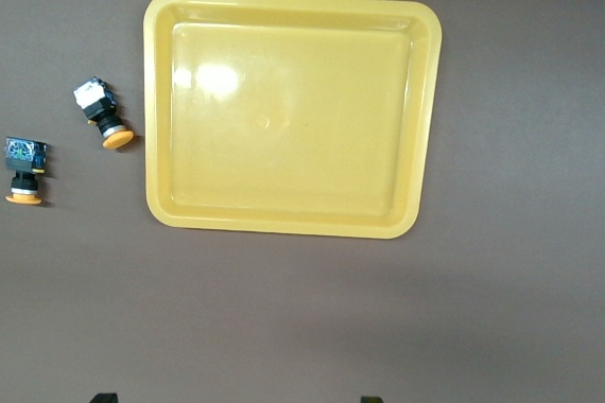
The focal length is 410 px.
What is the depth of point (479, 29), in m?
0.472
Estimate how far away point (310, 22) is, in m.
0.467
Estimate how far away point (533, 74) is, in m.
0.481
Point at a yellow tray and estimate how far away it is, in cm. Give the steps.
Location: (290, 106)
Edges: (145, 119), (429, 119)
Size in the image = 429 − 145 = 284 px
True size ≈ 33.3 cm
Depth = focal length × true size ÷ size in the image = 410 × 33.3 ÷ 284 = 48.1 cm
